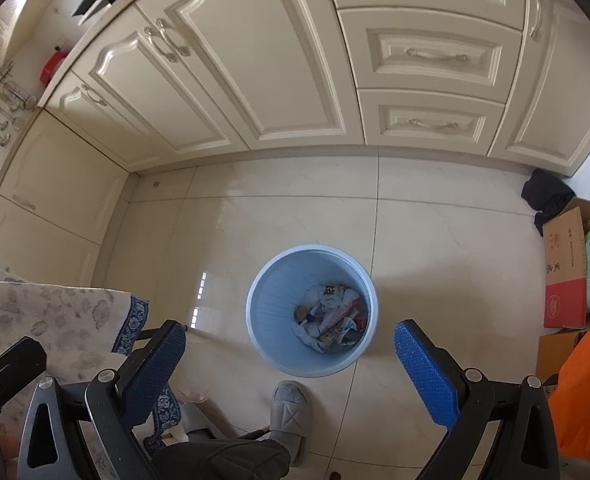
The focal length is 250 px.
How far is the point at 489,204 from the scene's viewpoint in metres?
0.647

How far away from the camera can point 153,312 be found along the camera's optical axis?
2.940 ft

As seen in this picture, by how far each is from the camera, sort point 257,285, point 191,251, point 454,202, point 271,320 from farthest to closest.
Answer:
point 191,251, point 454,202, point 271,320, point 257,285

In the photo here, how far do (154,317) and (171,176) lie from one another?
69.1 centimetres

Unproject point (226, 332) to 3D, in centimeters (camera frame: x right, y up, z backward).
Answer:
(-22.3, -30.3, -77.1)

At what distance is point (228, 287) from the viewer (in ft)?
2.709

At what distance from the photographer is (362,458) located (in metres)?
0.497

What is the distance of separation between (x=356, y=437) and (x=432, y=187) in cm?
79.7

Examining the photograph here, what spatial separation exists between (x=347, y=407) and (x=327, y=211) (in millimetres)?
603

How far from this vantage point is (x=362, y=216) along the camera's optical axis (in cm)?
77.3

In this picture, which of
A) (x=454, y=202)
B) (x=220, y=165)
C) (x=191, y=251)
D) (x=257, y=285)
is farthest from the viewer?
(x=220, y=165)

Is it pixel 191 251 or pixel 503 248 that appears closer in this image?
pixel 503 248

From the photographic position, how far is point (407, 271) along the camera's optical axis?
0.673 meters

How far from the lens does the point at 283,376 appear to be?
26.23 inches

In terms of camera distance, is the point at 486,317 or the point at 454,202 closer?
the point at 486,317

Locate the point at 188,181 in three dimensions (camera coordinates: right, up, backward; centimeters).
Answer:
(-48.9, 27.3, -107.8)

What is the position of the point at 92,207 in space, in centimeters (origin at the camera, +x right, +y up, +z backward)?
(-103.5, 18.0, -98.4)

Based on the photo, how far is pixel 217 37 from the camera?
44.4 centimetres

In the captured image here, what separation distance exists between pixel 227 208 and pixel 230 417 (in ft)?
2.498

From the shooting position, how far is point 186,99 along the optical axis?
0.665 meters

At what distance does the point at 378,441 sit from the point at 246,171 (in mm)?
1049

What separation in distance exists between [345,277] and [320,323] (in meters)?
0.156

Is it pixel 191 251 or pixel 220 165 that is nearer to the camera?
pixel 191 251
